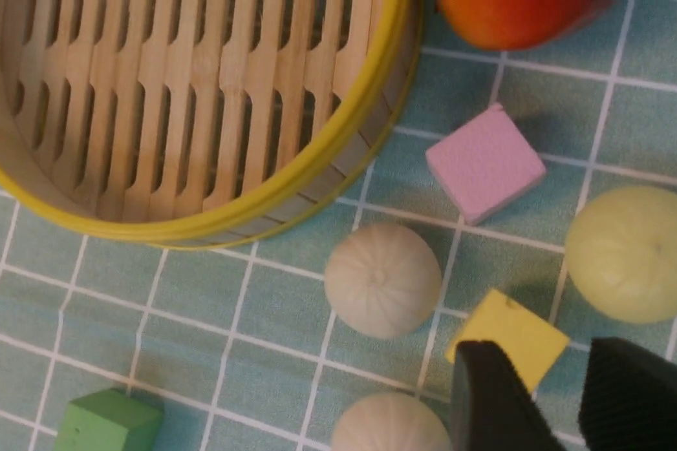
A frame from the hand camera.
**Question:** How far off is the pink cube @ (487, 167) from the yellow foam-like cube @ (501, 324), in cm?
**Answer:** 6.4 cm

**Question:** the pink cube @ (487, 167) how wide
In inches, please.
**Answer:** 1.5 in

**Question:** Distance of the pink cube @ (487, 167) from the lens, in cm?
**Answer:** 24.1 cm

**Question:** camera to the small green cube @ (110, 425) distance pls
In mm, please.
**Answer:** 277 mm

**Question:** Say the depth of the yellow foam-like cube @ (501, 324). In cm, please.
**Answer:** 23.5 cm

